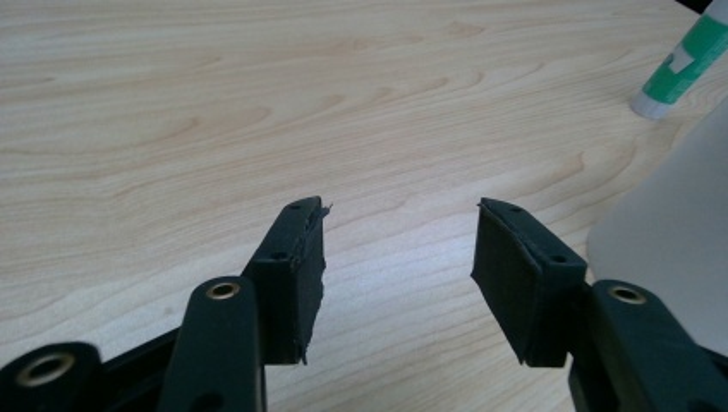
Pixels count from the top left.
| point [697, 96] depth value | 31.1 centimetres |
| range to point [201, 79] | 24.4 centimetres |
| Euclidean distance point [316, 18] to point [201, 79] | 12.1 centimetres |
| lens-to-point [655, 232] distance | 15.6 centimetres |
